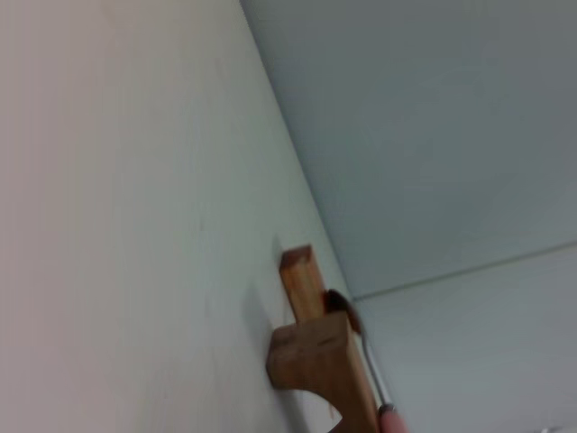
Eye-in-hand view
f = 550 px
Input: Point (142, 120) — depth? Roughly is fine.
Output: 0.15 m.
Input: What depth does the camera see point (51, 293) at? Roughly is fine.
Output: 0.09 m.
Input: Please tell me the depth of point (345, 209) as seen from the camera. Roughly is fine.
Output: 0.58 m.
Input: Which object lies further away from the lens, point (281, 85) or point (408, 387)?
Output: Point (408, 387).
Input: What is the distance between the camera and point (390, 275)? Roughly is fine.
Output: 0.64 m.
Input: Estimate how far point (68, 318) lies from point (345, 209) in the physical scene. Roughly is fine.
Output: 0.50 m.
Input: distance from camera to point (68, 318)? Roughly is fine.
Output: 0.09 m.
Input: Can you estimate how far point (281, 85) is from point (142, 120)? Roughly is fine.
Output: 0.37 m.
